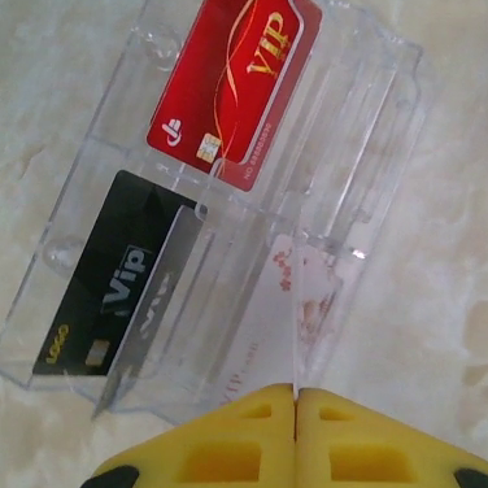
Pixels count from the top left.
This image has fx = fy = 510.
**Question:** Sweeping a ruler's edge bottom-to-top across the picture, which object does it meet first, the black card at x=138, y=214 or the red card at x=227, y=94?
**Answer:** the black card

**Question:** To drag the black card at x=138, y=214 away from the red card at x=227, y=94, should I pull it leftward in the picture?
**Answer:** yes

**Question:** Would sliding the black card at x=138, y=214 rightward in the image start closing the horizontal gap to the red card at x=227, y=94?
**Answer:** yes

